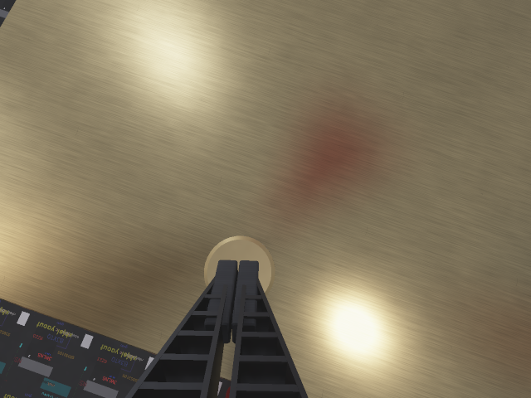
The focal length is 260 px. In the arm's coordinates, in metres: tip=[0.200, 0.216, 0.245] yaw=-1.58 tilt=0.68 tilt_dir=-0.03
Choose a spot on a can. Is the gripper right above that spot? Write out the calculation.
Can: at (239, 253)
Where the gripper would land if it went straight down: (248, 253)
Error right in the picture ≈ -0.010 m
Error up in the picture ≈ 0.001 m
Picture right, in the arm's axes = (cos(yaw), sin(yaw)) = (cos(-1.58), sin(-1.58)) = (-0.009, -1.000)
Picture up, in the arm's axes = (-sin(yaw), cos(yaw)) = (1.000, -0.009)
Move = error right · picture right + error up · picture up = -0.010 · (-0.009, -1.000) + 0.001 · (1.000, -0.009) = (0.001, 0.010) m
Goal = tip + move = (0.200, 0.216) + (0.001, 0.010) = (0.201, 0.226) m
Length of the move = √(0.001² + 0.010²) = 0.010 m
Lined up (within 0.02 m)? 0.010 < 0.02, so yes
